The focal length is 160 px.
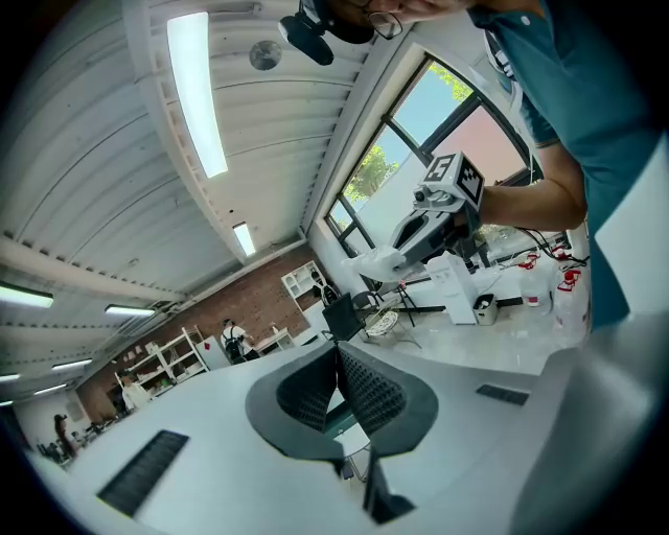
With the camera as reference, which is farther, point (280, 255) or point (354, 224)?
point (280, 255)

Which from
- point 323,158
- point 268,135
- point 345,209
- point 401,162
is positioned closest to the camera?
point 268,135

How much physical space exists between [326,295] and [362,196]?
86.75 inches

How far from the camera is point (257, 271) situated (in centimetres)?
394.1

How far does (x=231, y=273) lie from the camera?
11.683 ft

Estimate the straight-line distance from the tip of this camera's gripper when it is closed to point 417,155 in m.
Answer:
2.349

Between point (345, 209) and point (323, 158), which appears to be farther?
point (345, 209)

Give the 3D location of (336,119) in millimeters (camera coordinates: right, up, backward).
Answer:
(40, 1961, -1683)

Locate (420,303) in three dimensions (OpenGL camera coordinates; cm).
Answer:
(151.2, -68.3, -246.6)

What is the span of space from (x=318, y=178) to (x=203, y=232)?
2211 mm

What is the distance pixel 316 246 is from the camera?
4356 millimetres

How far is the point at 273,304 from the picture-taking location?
3870 mm

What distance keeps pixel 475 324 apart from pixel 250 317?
14.344 ft

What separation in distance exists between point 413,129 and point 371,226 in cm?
177.1

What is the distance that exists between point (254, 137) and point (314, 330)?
412.5cm

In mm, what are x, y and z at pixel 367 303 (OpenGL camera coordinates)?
(662, -764, -2945)

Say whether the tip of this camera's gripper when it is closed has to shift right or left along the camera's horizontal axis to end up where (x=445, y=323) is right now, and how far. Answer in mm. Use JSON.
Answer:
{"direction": "right", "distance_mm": 1470}

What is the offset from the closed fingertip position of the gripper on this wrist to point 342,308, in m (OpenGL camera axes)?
(0.117, -0.554, -1.971)

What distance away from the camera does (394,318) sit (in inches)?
68.78

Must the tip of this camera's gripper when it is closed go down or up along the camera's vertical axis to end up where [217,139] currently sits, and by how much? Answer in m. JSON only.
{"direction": "up", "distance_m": 0.960}

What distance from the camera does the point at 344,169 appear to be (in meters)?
2.400

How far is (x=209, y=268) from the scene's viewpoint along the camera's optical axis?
10.078 feet

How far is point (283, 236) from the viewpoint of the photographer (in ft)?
13.936

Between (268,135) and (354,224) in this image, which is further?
(354,224)

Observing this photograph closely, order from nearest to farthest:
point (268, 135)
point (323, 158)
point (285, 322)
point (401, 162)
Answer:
point (268, 135), point (401, 162), point (323, 158), point (285, 322)

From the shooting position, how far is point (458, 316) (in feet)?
5.025

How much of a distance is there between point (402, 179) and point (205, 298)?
488.1 cm
